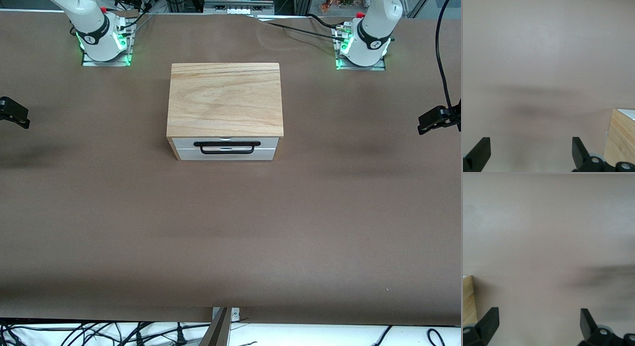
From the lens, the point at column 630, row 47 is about 54.8 cm away.
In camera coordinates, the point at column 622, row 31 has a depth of 53.4 cm.
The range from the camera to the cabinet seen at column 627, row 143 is 49.1 cm.
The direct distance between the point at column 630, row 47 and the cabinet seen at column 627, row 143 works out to 35.6 cm.
